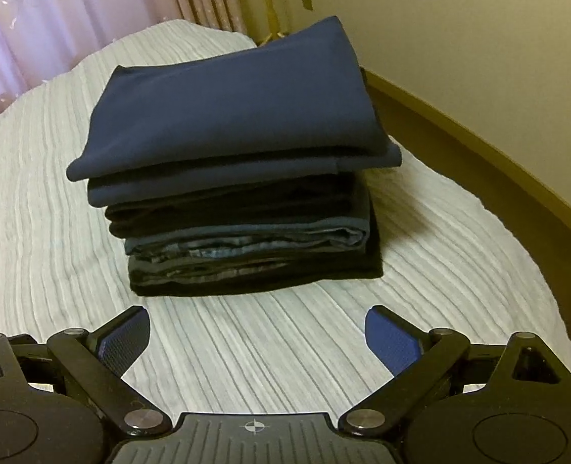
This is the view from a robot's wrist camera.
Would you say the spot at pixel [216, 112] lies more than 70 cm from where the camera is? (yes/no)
no
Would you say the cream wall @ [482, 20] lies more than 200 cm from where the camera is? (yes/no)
no
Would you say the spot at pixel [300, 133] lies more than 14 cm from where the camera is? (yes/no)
yes
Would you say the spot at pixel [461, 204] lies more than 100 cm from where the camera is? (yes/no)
no
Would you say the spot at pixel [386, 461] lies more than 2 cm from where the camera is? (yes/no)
yes
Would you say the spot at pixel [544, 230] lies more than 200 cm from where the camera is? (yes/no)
no
